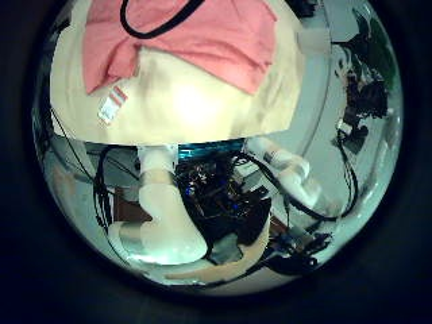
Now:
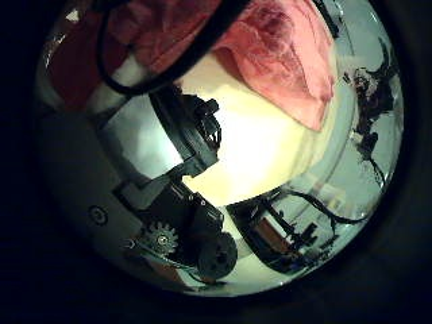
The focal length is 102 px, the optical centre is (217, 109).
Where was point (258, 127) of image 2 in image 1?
[165, 82]
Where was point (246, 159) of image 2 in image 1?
[163, 103]
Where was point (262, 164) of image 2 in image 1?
[179, 109]
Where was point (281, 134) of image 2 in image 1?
[190, 88]
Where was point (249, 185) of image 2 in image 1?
[175, 127]
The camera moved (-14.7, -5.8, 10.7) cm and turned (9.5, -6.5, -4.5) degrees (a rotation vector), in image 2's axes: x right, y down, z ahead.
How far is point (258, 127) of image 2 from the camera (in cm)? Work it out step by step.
Match in image 1: (165, 82)
Lens distortion: too large to triangulate
Estimated depth ≈ 13.2 cm
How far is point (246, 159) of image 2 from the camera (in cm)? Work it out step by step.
Match in image 1: (163, 103)
Lens distortion: too large to triangulate
Estimated depth ≈ 13.7 cm
